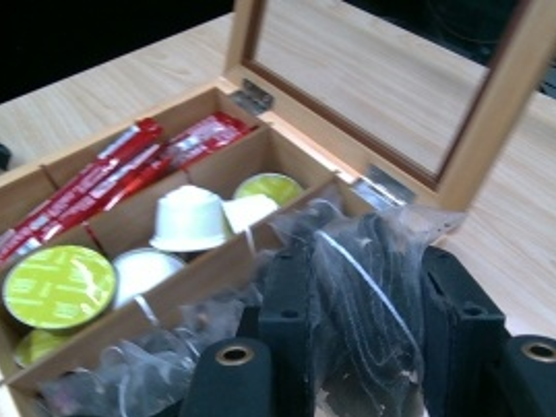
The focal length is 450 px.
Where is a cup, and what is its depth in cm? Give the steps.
Pixel: (189, 217)
Endpoints: (156, 218), (224, 218)
Apparent size = 224 - 156 = 68 px
Actual size: about 4.1 cm
Depth = focal length * actual size / apparent size = 450 * 4.1 / 68 = 27.1 cm
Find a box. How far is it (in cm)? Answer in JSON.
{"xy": [342, 141], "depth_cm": 29.0}
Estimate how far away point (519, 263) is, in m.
0.329
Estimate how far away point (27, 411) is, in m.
0.202
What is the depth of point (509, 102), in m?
0.215
